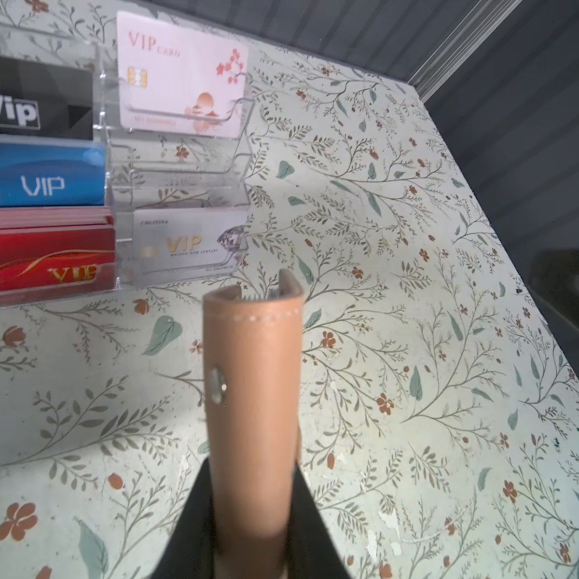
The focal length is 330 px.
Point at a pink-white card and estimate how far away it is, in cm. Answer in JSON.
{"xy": [181, 67], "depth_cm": 20.7}
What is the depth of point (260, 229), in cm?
31.6
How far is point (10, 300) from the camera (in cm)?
20.0
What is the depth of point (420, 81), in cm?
64.0
